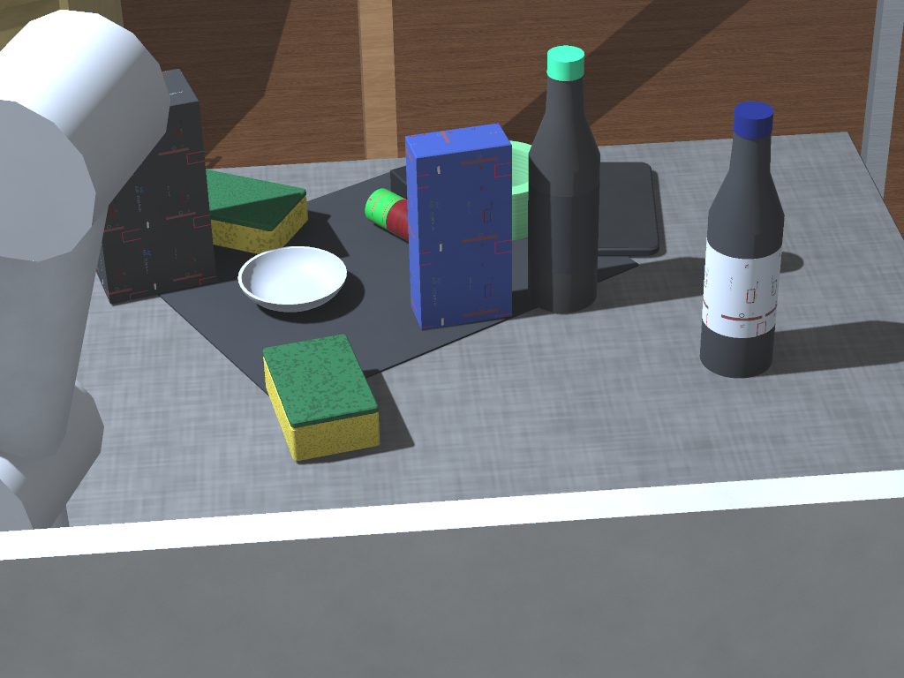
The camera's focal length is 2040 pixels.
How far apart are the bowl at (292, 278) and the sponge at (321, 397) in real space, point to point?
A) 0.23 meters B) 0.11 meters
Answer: A)
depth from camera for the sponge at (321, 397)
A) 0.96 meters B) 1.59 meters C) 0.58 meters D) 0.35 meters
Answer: B)
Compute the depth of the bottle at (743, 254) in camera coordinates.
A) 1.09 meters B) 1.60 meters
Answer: B)
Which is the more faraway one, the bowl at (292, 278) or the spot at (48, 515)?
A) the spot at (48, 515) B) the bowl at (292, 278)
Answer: B)
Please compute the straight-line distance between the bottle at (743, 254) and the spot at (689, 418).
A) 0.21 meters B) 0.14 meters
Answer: B)
